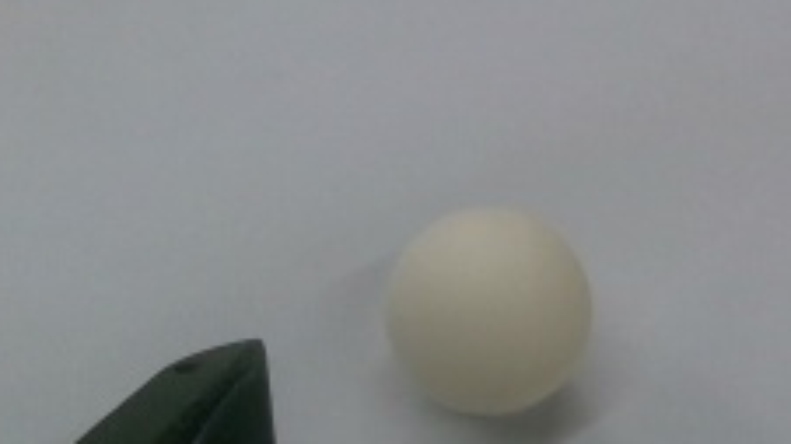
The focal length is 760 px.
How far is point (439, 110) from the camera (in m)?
0.211
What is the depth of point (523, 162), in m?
0.201
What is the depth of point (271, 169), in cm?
19.4
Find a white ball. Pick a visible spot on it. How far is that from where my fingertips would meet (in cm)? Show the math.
Where the fingertips would meet: pixel (565, 382), depth ≈ 11.4 cm
White ball: pixel (488, 288), depth ≈ 13.3 cm
Ahead = object depth − fingertip depth = 13.3 − 11.4 = 1.9 cm
Right of the fingertips ≈ -1.2 cm
Down from the fingertips ≈ -1.5 cm
Straight-line distance = √(ahead² + right² + down²) = √(1.9² + (-1.2)² + (-1.5)²) = 2.7 cm
